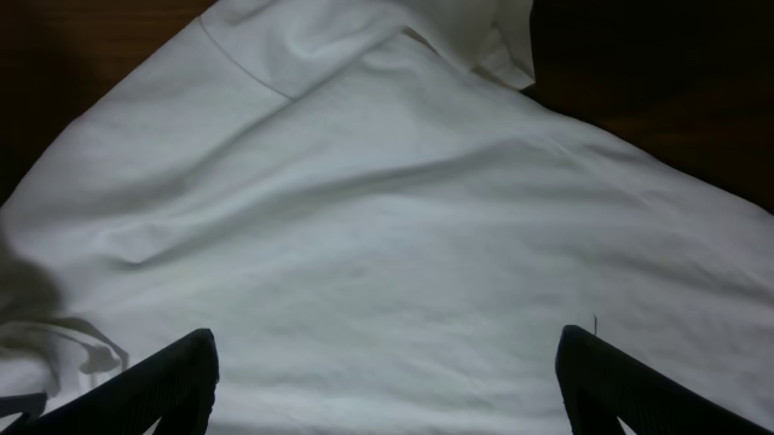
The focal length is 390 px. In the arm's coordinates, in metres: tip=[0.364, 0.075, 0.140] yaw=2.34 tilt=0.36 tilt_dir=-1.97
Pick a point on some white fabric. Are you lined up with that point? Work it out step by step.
White fabric: at (310, 197)
Going straight down, the gripper lands at: (420, 249)
Error right in the picture ~ -0.071 m
Error up in the picture ~ 0.031 m
Picture right, in the arm's axes = (cos(yaw), sin(yaw)) = (cos(2.34), sin(2.34)) = (-0.696, 0.718)
Picture up, in the arm's axes = (-sin(yaw), cos(yaw)) = (-0.718, -0.696)
Move = error right * picture right + error up * picture up = -0.071 * (-0.696, 0.718) + 0.031 * (-0.718, -0.696) = (0.027, -0.073) m
Goal = tip + move = (0.364, 0.075) + (0.027, -0.073) = (0.391, 0.002) m
Distance to move = sqrt(0.027**2 + (-0.073)**2) = 0.078 m
Lined up (within 0.02 m)? 0.078 >= 0.02, so no
